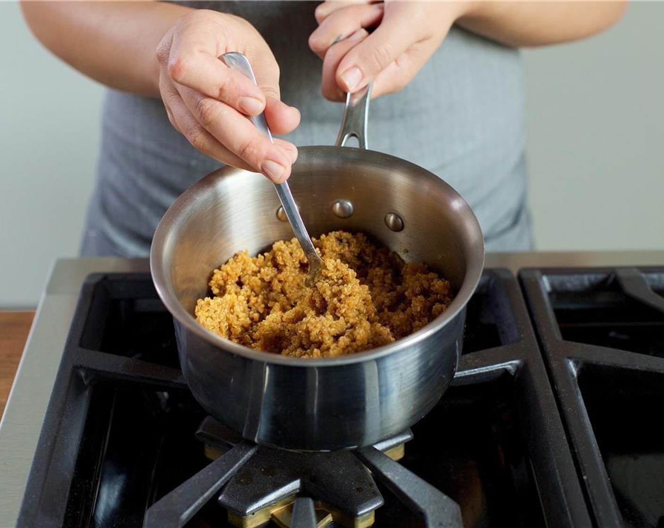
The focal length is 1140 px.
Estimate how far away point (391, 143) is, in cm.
85.3
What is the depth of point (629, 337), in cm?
70.3
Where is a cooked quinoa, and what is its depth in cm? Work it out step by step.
Position in the image: (325, 309)
Edges: (197, 305), (450, 291)
Apparent size = √((450 − 197)² + (305 − 291)²) = 253 px
Physical size ≈ 13.7 cm
Depth = focal length × physical size / apparent size = 1140 × 13.7 / 253 = 61.7 cm
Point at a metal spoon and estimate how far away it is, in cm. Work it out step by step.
Position in the image: (281, 188)
Edges: (233, 51), (315, 282)
Apparent size = √((315 − 233)² + (282 − 51)²) = 245 px
Physical size ≈ 13.3 cm
Depth = focal length × physical size / apparent size = 1140 × 13.3 / 245 = 61.9 cm
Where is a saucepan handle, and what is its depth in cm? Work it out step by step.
Position in the image: (355, 118)
Edges: (342, 146), (369, 83)
Apparent size = √((369 − 342)² + (146 − 83)²) = 69 px
Physical size ≈ 4.1 cm
Depth = focal length × physical size / apparent size = 1140 × 4.1 / 69 = 67.7 cm
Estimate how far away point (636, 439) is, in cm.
64.1
